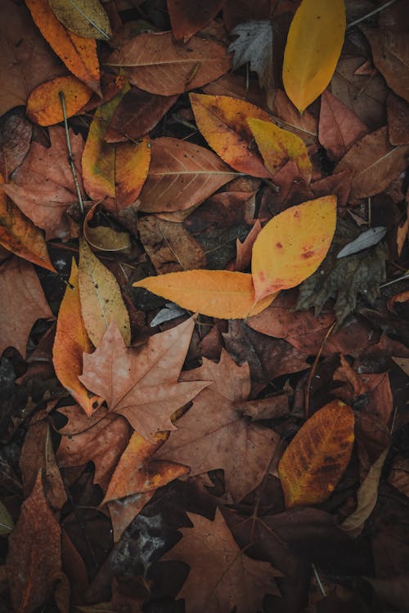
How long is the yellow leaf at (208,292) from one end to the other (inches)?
3.4 inches
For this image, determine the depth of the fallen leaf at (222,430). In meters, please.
0.415 meters
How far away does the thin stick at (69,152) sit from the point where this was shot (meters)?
0.429 meters
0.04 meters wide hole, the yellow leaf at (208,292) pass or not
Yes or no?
yes
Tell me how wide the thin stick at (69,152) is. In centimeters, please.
0.2 centimeters
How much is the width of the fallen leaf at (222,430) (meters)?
0.093 meters
